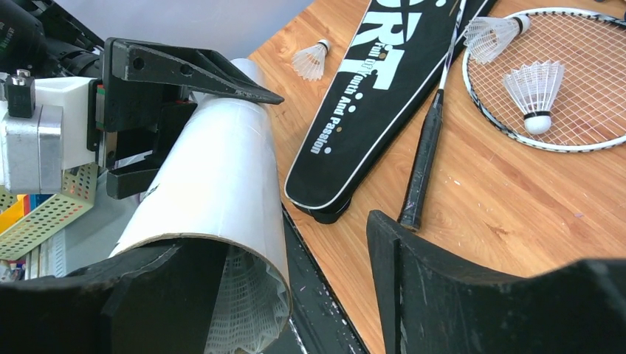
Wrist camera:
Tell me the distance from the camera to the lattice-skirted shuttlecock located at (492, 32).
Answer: 42.0 centimetres
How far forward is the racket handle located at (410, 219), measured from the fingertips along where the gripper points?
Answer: 12.3 centimetres
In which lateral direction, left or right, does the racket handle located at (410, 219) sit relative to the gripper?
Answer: Right
